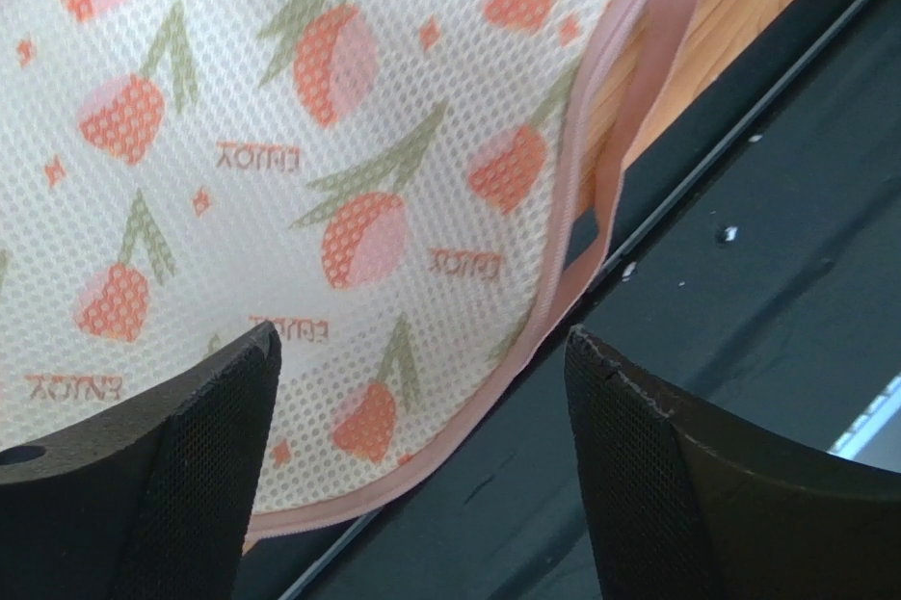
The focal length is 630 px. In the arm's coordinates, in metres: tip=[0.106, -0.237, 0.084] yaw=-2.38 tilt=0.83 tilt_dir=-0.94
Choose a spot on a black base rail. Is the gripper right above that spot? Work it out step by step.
Black base rail: pixel (811, 195)
Going straight down, the gripper lands at: (407, 321)
Gap right in the picture ≈ 0.167 m
Gap up in the picture ≈ 0.040 m
Picture right, in the arm's axes = (cos(yaw), sin(yaw)) = (cos(-2.38), sin(-2.38)) = (-0.724, -0.690)
Picture up, in the arm's axes = (-sin(yaw), cos(yaw)) = (0.690, -0.724)
Move = gap right · picture right + gap up · picture up = 0.167 · (-0.724, -0.690) + 0.040 · (0.690, -0.724) = (-0.093, -0.144) m
Goal = tip + move = (0.106, -0.237) + (-0.093, -0.144) = (0.013, -0.381) m
Distance to move = √((-0.093)² + (-0.144)²) = 0.171 m
Lined up (within 0.02 m)? 0.171 ≥ 0.02, so no
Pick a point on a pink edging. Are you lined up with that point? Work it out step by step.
Pink edging: pixel (608, 186)
Going straight down, the gripper lands at: (407, 321)
Gap right in the picture ≈ 0.082 m
Gap up in the picture ≈ 0.042 m
Picture right, in the arm's axes = (cos(yaw), sin(yaw)) = (cos(-2.38), sin(-2.38)) = (-0.724, -0.690)
Picture up, in the arm's axes = (-sin(yaw), cos(yaw)) = (0.690, -0.724)
Move = gap right · picture right + gap up · picture up = 0.082 · (-0.724, -0.690) + 0.042 · (0.690, -0.724) = (-0.030, -0.087) m
Goal = tip + move = (0.106, -0.237) + (-0.030, -0.087) = (0.076, -0.324) m
Distance to move = √((-0.030)² + (-0.087)²) = 0.092 m
Lined up (within 0.02 m)? 0.092 ≥ 0.02, so no
